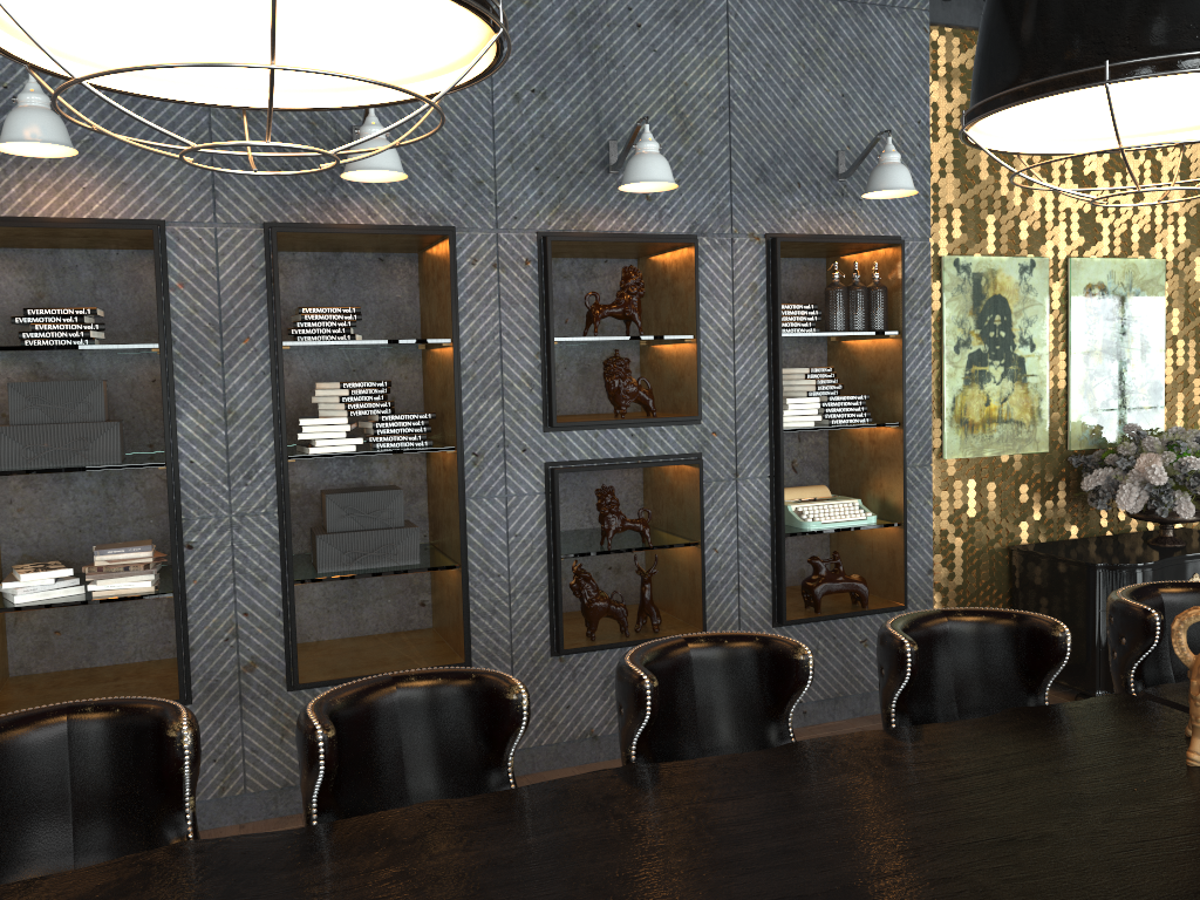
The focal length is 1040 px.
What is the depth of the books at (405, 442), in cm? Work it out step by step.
Edge pixels: (369, 441), (433, 441)
Real size ~ 27.0 cm
Apparent size = 433 - 369 = 64 px
Depth = focal length * real size / apparent size = 1040 * 27.0 / 64 = 438.8 cm
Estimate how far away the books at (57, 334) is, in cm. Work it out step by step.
Edge pixels: (20, 333), (104, 334)
Real size ~ 31.5 cm
Apparent size = sqrt((104 - 20)**2 + (334 - 333)**2) = 84 px
Depth = focal length * real size / apparent size = 1040 * 31.5 / 84 = 390.0 cm
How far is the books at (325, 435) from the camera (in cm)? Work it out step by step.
Edge pixels: (297, 436), (347, 434)
Real size ~ 20.4 cm
Apparent size = sqrt((347 - 297)**2 + (436 - 434)**2) = 50 px
Depth = focal length * real size / apparent size = 1040 * 20.4 / 50 = 424.3 cm
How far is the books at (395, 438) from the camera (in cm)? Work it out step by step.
Edge pixels: (369, 438), (428, 437)
Real size ~ 25.0 cm
Apparent size = sqrt((428 - 369)**2 + (438 - 437)**2) = 59 px
Depth = focal length * real size / apparent size = 1040 * 25.0 / 59 = 440.7 cm
